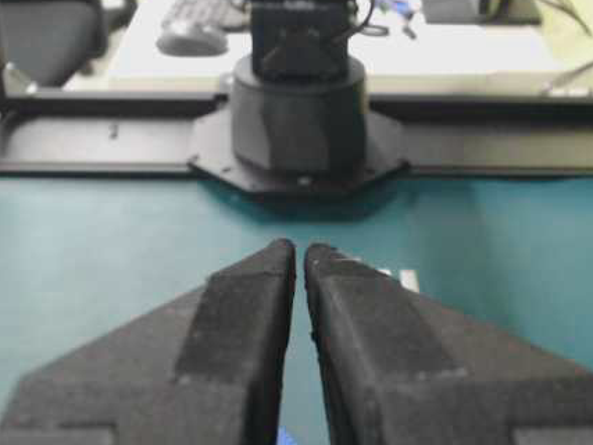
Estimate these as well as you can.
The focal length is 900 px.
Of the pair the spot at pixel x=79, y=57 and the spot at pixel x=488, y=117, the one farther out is the spot at pixel x=79, y=57.
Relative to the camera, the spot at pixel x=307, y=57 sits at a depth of 0.751 m.
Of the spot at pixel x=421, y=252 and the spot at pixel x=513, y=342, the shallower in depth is the spot at pixel x=513, y=342.
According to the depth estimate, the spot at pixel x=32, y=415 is 0.086 m from the camera.
